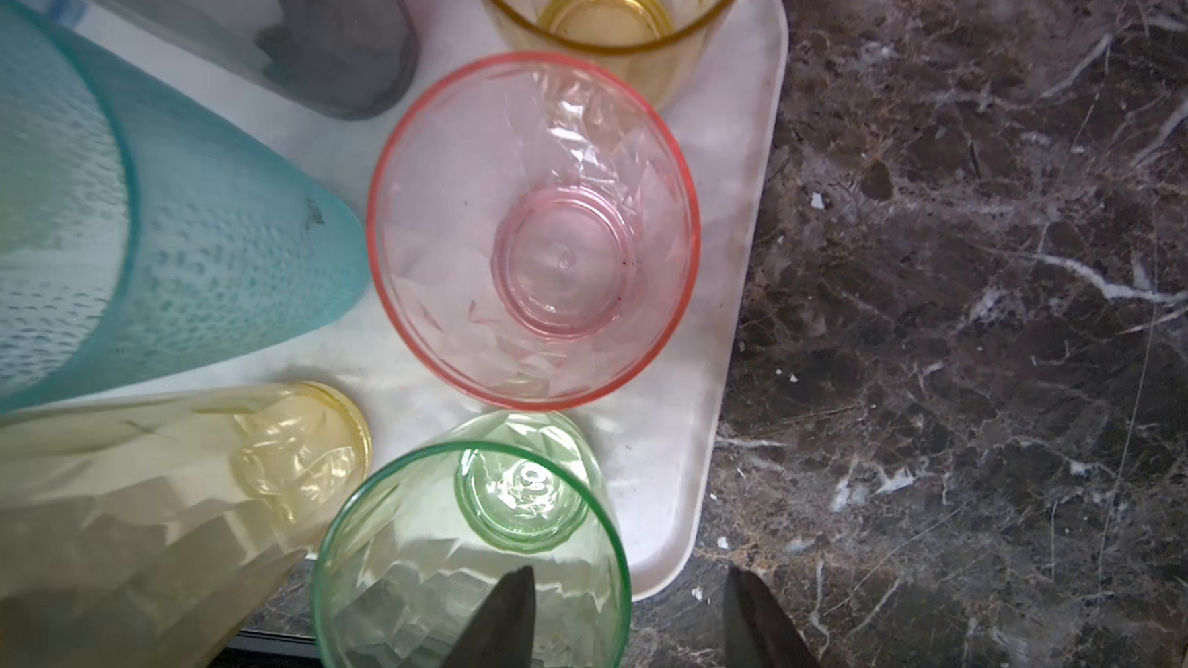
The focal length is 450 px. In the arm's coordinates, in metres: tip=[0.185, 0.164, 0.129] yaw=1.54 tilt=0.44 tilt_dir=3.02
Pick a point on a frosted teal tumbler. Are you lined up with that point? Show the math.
Frosted teal tumbler: at (171, 253)
Spot straight below the gripper: (617, 442)
Error right in the image ~ -0.096 m
Error up in the image ~ 0.065 m
Image right, in the arm's axes = (cos(yaw), sin(yaw)) = (cos(1.54), sin(1.54)) = (0.031, 1.000)
Image up, in the arm's axes = (-sin(yaw), cos(yaw)) = (-1.000, 0.031)
Move = error right * image right + error up * image up = -0.096 * (0.031, 1.000) + 0.065 * (-1.000, 0.031) = (-0.068, -0.094) m
New position = tip + move = (0.185, 0.164) + (-0.068, -0.094) = (0.117, 0.070) m
Distance to move = sqrt((-0.068)**2 + (-0.094)**2) = 0.116 m
Lined up (within 0.02 m)? 0.116 >= 0.02, so no
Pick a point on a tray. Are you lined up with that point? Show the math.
Tray: at (652, 427)
Spot straight below the gripper: (617, 442)
Error right in the image ~ 0.016 m
Error up in the image ~ 0.006 m
Image right, in the arm's axes = (cos(yaw), sin(yaw)) = (cos(1.54), sin(1.54)) = (0.031, 1.000)
Image up, in the arm's axes = (-sin(yaw), cos(yaw)) = (-1.000, 0.031)
Move = error right * image right + error up * image up = 0.016 * (0.031, 1.000) + 0.006 * (-1.000, 0.031) = (-0.006, 0.016) m
New position = tip + move = (0.185, 0.164) + (-0.006, 0.016) = (0.179, 0.180) m
Distance to move = sqrt((-0.006)**2 + 0.016**2) = 0.017 m
Lined up (within 0.02 m)? 0.017 < 0.02, so yes
